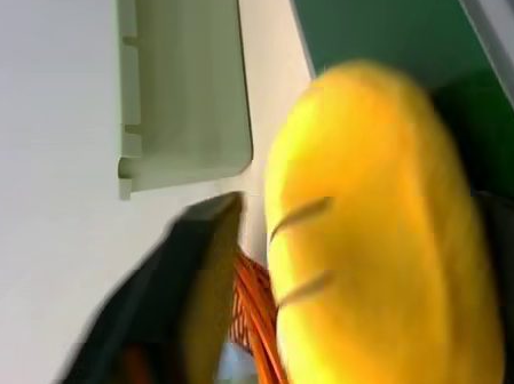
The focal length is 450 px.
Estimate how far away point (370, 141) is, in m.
0.104
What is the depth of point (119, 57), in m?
0.447
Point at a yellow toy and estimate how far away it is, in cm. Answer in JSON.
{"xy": [390, 333], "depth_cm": 9.1}
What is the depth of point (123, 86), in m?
0.443
